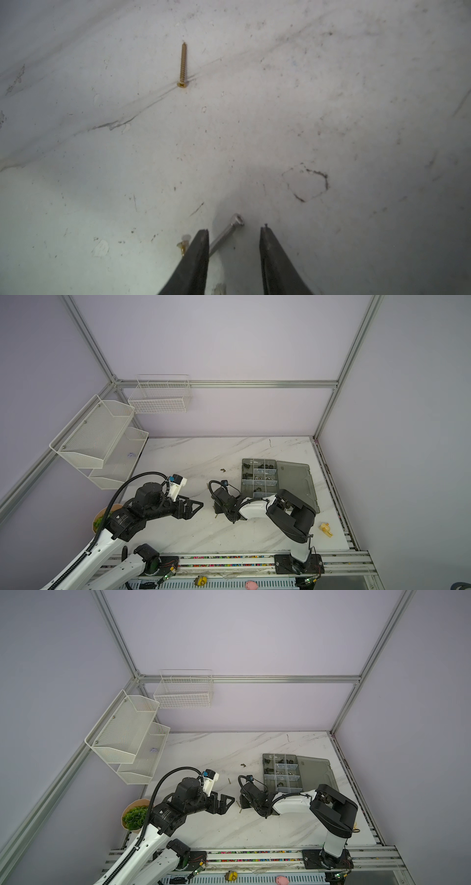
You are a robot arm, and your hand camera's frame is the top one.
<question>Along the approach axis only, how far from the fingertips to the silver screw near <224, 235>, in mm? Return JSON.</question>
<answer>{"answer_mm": 8}</answer>
